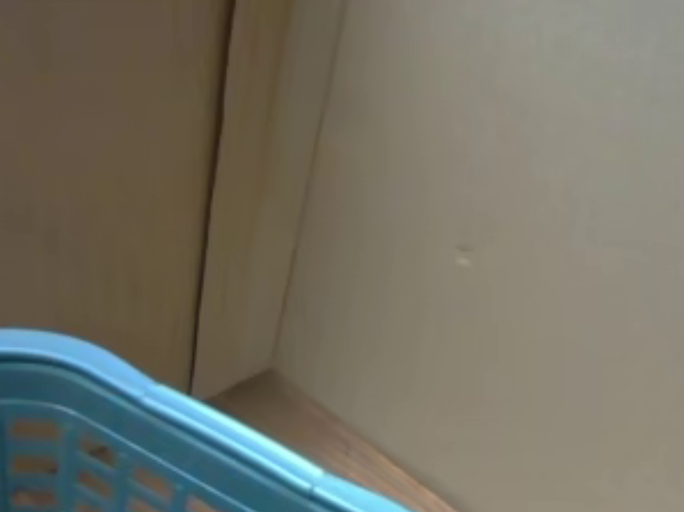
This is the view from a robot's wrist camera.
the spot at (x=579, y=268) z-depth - 57.3 centimetres
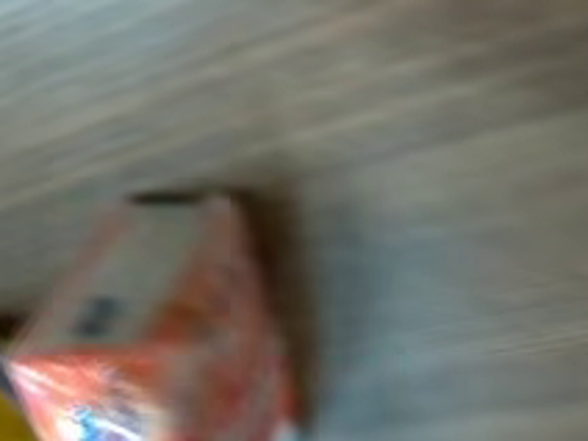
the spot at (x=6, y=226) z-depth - 20.2 centimetres
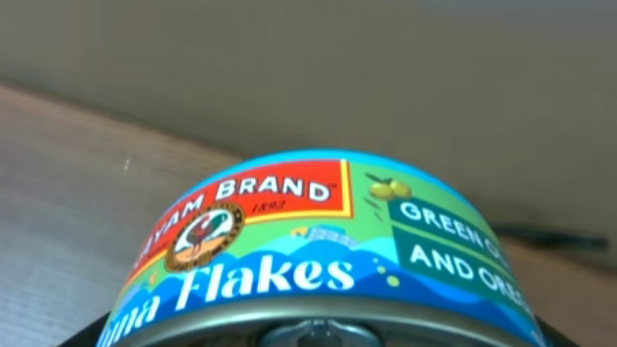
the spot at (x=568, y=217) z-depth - 28.0 centimetres
